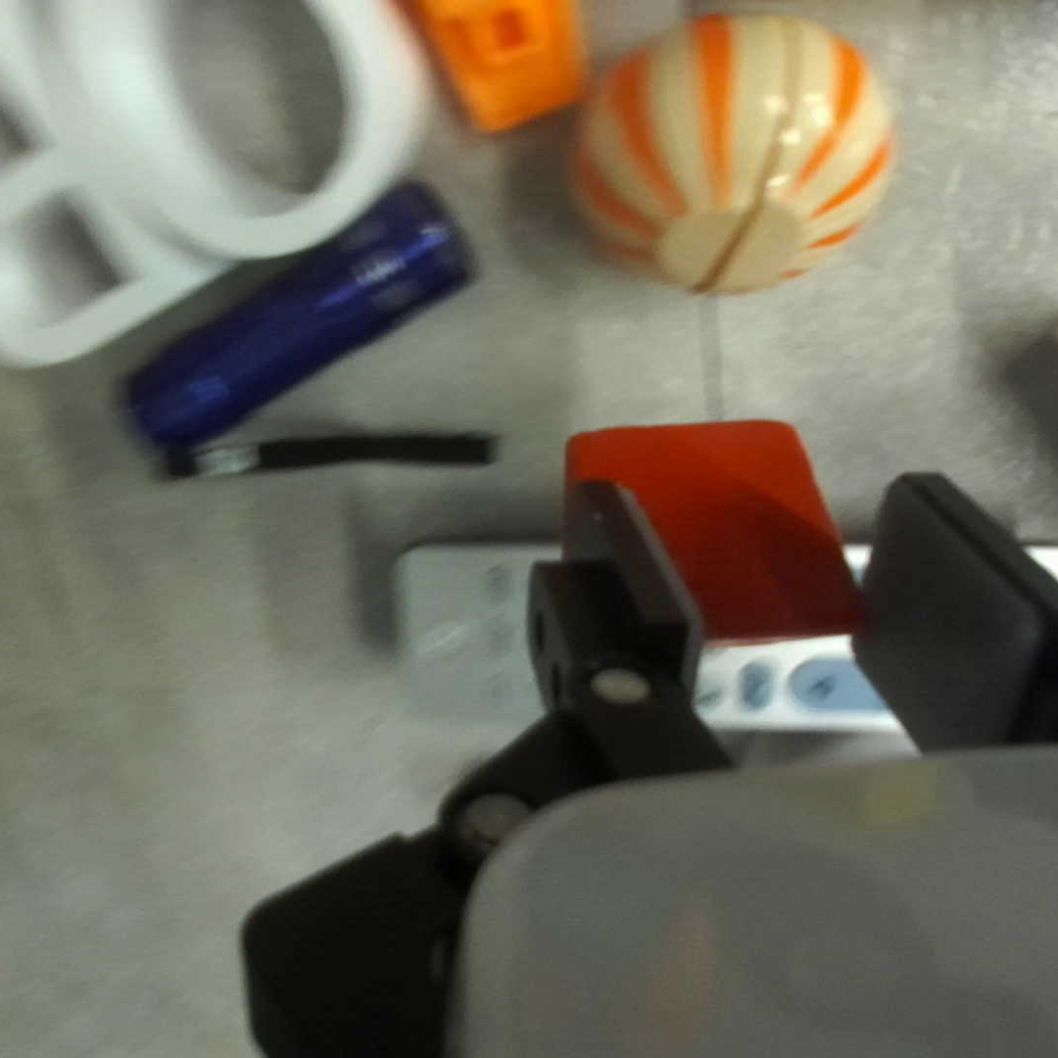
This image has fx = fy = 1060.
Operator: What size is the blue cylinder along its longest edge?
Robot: about 0.082 meters
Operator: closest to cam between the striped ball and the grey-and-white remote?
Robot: the striped ball
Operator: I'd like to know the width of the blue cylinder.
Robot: about 0.021 meters
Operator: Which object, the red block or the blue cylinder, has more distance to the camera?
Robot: the blue cylinder
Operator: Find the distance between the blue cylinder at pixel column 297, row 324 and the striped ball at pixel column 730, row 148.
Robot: about 0.090 meters
